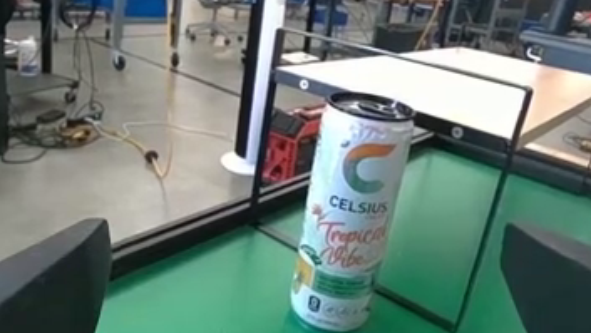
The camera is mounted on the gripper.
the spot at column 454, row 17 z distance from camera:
388.6 cm.
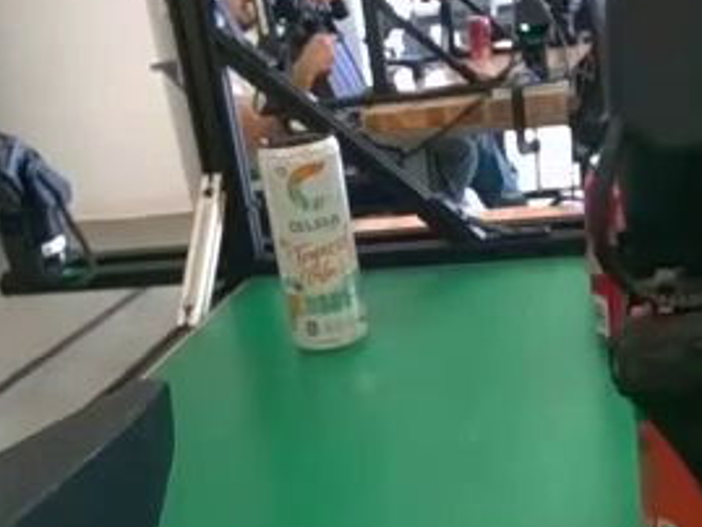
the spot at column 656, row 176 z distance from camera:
27.2 cm.
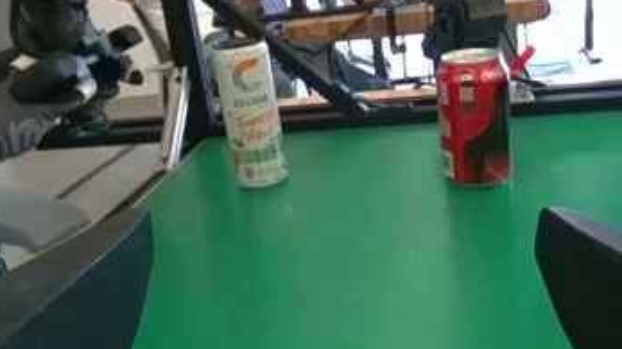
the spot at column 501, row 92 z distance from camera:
52.4 cm.
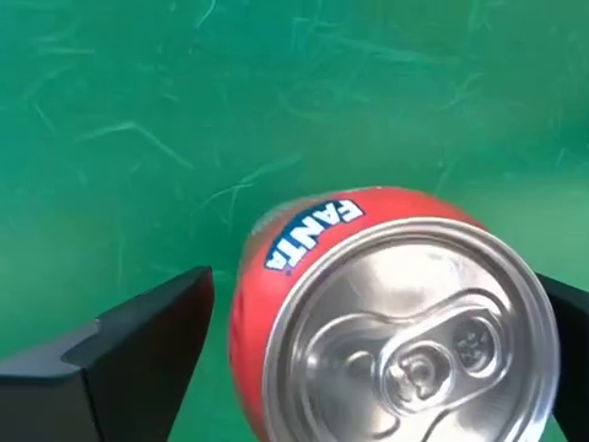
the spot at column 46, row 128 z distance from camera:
17.7 cm.
